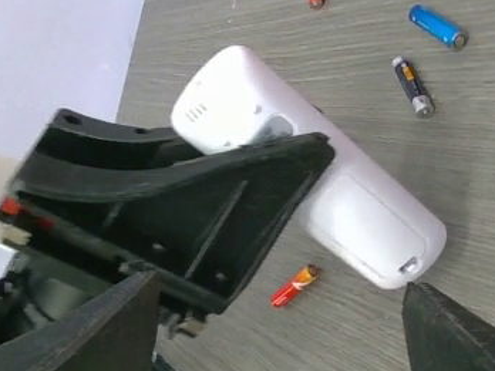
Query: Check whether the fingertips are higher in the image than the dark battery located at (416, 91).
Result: No.
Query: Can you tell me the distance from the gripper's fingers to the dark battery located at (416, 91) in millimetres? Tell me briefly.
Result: Around 199 mm to the dark battery located at (416, 91).
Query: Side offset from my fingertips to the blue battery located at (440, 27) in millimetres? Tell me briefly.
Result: Maybe 84 mm right.
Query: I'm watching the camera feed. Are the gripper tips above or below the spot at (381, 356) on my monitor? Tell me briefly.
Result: In the image, the gripper tips are above the spot at (381, 356).
